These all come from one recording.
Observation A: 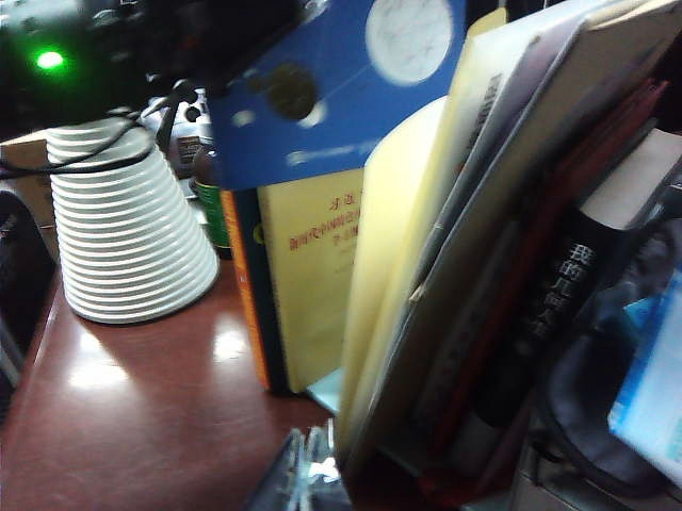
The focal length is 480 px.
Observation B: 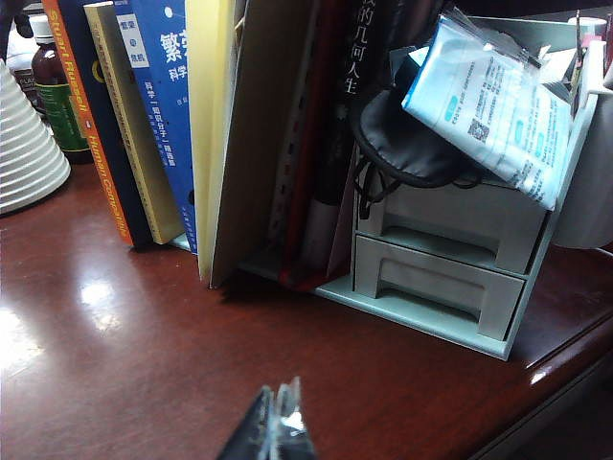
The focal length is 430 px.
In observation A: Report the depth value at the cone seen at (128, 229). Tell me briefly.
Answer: I'd say 48.8 cm.
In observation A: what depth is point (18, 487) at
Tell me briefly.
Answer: I'd estimate 37.2 cm.
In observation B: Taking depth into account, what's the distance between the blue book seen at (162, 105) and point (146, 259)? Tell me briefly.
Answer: I'd say 15.2 cm.
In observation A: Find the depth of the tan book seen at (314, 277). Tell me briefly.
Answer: About 38.6 cm from the camera.
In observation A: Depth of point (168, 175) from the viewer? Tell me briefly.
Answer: That's 52.1 cm.
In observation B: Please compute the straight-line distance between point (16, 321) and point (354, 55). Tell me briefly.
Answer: That's roughly 32.9 cm.
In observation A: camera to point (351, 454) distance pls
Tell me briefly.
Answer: 33.6 cm.
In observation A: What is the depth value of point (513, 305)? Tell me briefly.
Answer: Around 25.8 cm.
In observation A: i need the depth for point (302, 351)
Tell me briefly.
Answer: Close to 41.7 cm.
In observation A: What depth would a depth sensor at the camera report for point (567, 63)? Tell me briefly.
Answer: Depth: 13.9 cm.
